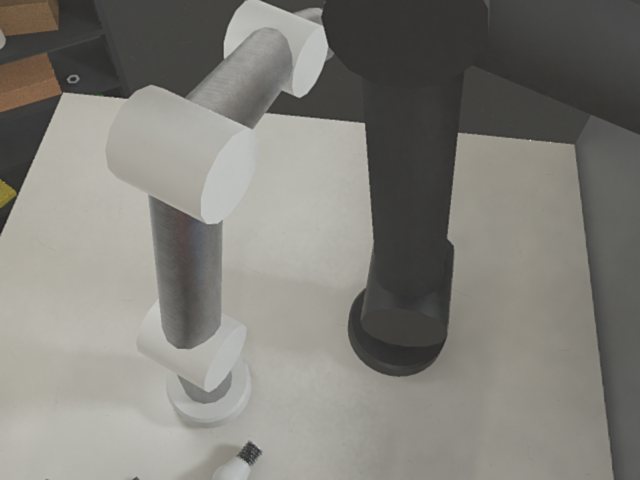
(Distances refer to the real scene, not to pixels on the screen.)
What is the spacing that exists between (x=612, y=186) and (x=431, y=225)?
459 mm

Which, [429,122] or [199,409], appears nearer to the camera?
[429,122]

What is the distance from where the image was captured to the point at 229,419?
33.39 inches

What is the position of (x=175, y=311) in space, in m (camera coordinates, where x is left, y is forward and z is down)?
(0.144, 0.645, 0.071)

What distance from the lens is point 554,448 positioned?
0.852m

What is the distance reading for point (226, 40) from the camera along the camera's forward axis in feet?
2.395

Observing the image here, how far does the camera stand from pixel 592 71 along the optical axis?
445 millimetres

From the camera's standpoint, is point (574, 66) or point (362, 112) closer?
point (574, 66)

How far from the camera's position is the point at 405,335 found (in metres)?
0.803

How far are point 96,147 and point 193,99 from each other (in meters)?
0.616

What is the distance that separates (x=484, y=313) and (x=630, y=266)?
206 millimetres

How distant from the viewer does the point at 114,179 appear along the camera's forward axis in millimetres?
1063

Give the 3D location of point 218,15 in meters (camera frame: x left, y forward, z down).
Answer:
(0.341, 2.176, -0.753)

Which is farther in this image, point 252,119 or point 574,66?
point 252,119

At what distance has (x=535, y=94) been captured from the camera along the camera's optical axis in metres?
2.019

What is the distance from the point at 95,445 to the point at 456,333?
51.4 cm

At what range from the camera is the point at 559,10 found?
42.4 centimetres
